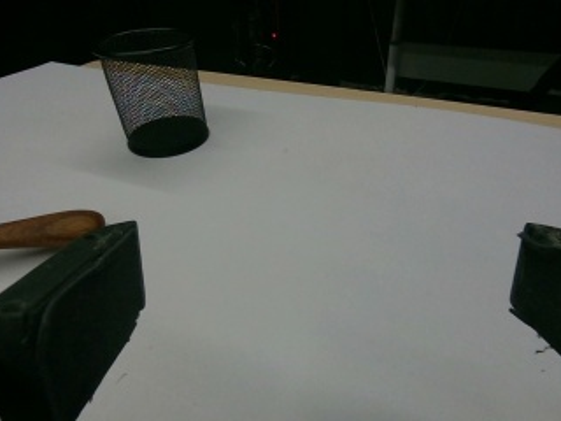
> What margin of depth does the point at (x=102, y=125) have over the point at (x=404, y=400)?
26.1 centimeters
> Checking: how far is the point at (x=335, y=41) from my camera right now?
172.0 centimeters
> distance from the point at (x=293, y=34) to the point at (x=20, y=116)?
157.9 centimeters
> Pick the nearer of the point at (x=293, y=34) and the point at (x=67, y=393).
the point at (x=67, y=393)
> camera to the point at (x=20, y=116) distance pls
46.7 centimeters
